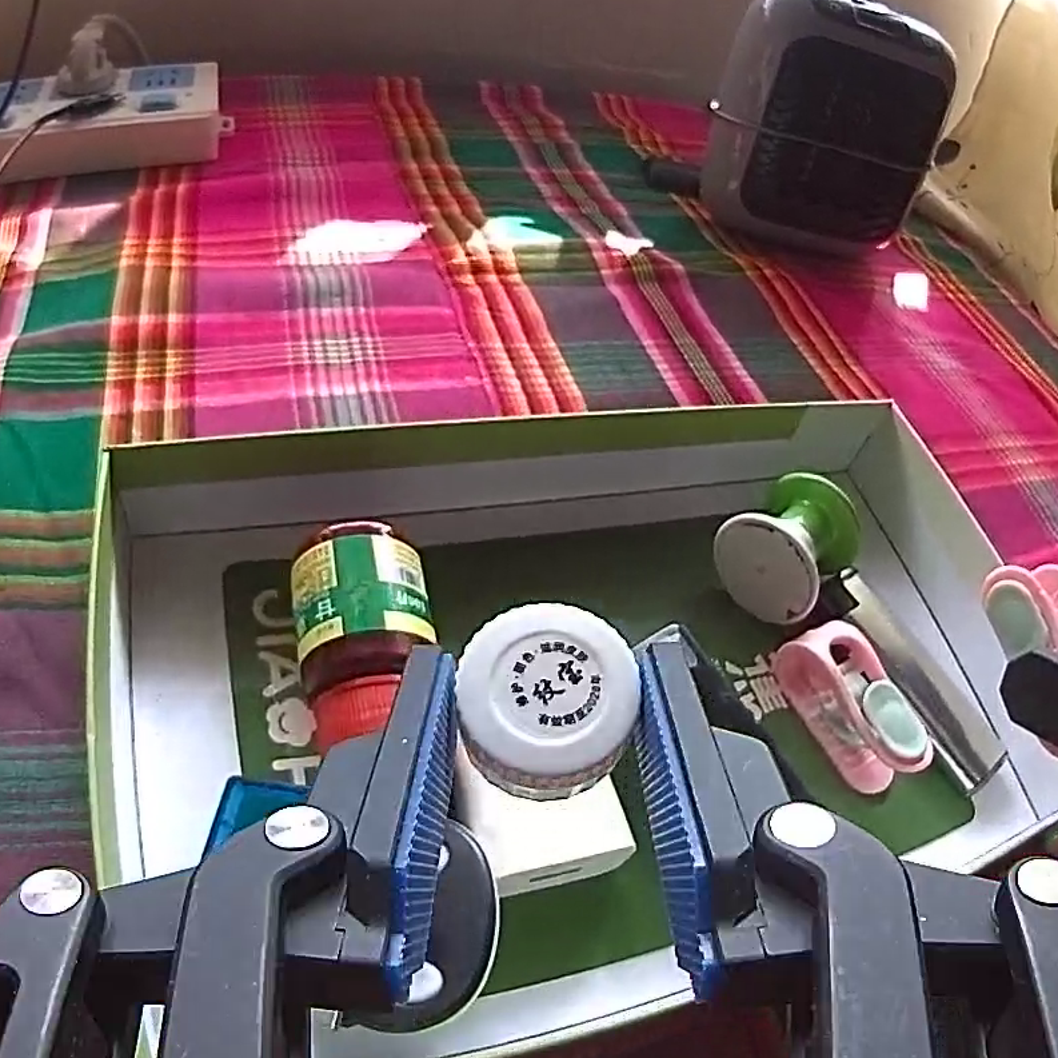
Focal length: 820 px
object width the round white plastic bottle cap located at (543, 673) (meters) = 0.025
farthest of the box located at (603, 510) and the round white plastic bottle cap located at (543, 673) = box
